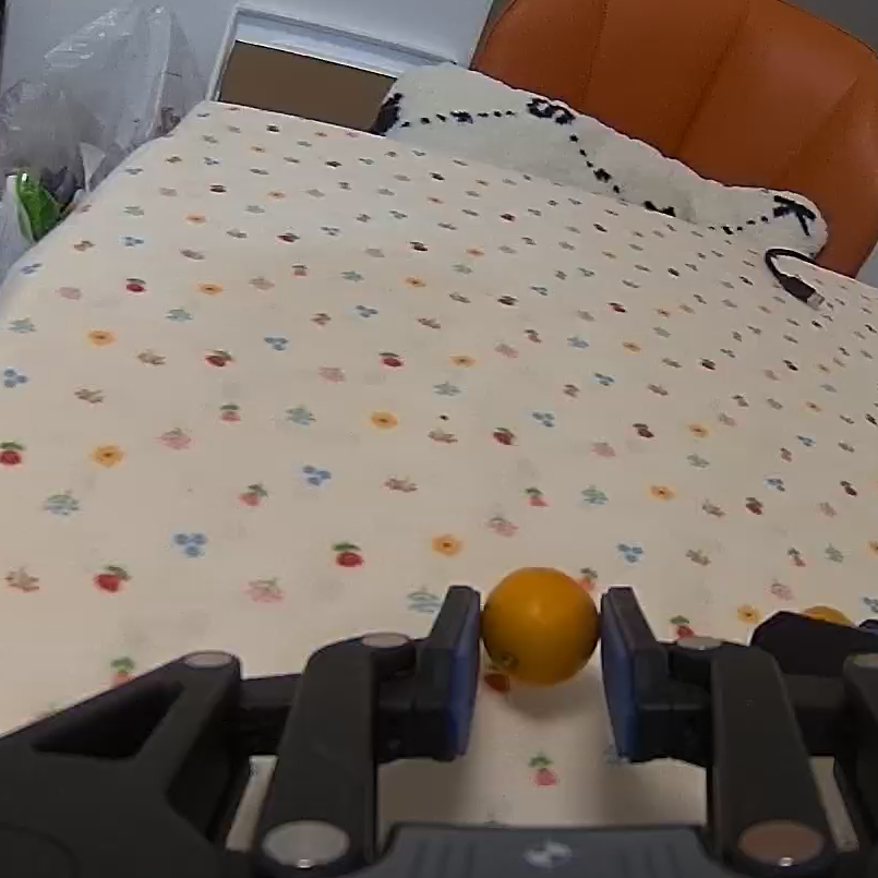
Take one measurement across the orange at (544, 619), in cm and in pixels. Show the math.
Actual span ≈ 2.2 cm
Edges: (498, 666), (579, 585)
Apparent span = √((579 − 498)² + (666 − 585)²) = 115 px
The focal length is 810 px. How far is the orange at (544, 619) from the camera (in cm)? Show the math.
Distance from the camera = focal length × actual span / apparent span = 810 × 2.2 / 115 = 15.5 cm
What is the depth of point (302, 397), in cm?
22.9
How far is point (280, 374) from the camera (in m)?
0.23
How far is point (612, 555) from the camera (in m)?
0.22
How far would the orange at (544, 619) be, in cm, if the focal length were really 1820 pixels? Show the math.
Distance from the camera = focal length × actual span / apparent span = 1820 × 2.2 / 115 = 34.8 cm
